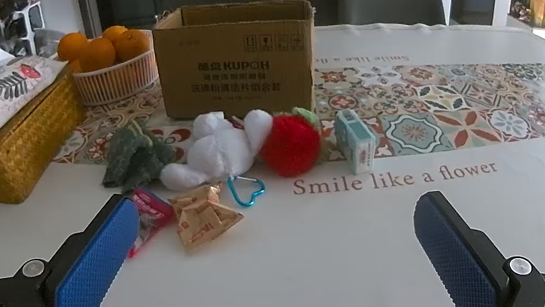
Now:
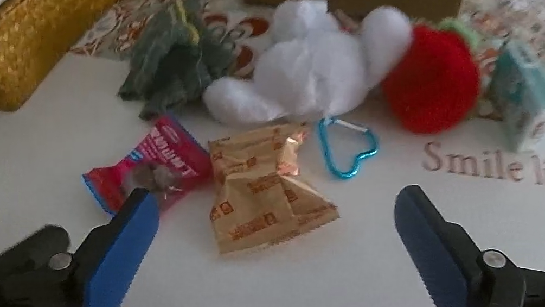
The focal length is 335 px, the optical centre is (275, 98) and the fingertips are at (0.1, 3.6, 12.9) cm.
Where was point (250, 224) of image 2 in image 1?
[199, 231]
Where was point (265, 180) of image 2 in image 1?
[202, 206]
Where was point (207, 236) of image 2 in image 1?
[177, 244]
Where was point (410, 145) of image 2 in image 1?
[285, 183]
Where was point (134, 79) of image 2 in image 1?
[113, 172]
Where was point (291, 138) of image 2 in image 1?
[213, 187]
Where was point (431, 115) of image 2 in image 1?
[291, 165]
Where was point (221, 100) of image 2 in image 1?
[171, 175]
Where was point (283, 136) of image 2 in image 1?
[209, 187]
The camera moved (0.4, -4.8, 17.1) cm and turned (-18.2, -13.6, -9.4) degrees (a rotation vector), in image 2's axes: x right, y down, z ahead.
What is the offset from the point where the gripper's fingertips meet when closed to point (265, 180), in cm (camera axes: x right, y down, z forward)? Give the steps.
In image 1: (202, 206)
Lens distortion: small
Without the rotation = (202, 206) rotated by (18.2, 13.6, 9.4) degrees = (277, 89)
Parallax in y = 89 − 180 = -91 px
Pixels from centre = 89 − 98 = -9 px
Depth = (focal length × move down − pixels from centre × move ahead) / parallax = (335 × (-4.8) − (-9) × 17.1) / (-91) = (-1608 − (-153.9)) / (-91) = -1454.1 / (-91) = 16.0 cm
Right of the camera = (x − centre x) × depth / focal length = (265 − 275) × 16.0 / 335 = -0.5 cm
Down from the camera = (y − centre y) × depth / focal length = (180 − 98) × 16.0 / 335 = 3.9 cm
From the fingertips = (right, down, depth) − fingertips = (-0.5, 3.9, 16.0) − (0.1, 3.6, 12.9) = (-0.6, 0.3, 3.1) cm
Would the fingertips close on that exact spot? no
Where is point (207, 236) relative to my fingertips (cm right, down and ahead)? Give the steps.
In image 1: (177, 244)
Lens distortion: too large to triangulate
Depth by eye ≈ 18.3 cm
Right of the camera ≈ -4.0 cm
Down from the camera ≈ 8.1 cm
From the fingertips = (right, down, depth) − fingertips = (-4.0, 8.1, 18.3) − (0.1, 3.6, 12.9) = (-4.1, 4.5, 5.4) cm
Would the fingertips close on that exact spot? no
